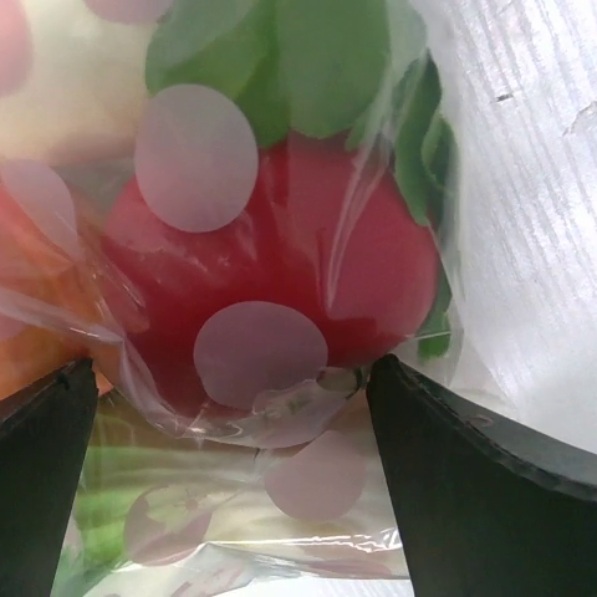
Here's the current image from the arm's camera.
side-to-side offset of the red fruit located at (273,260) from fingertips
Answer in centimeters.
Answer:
Right 1 centimetre
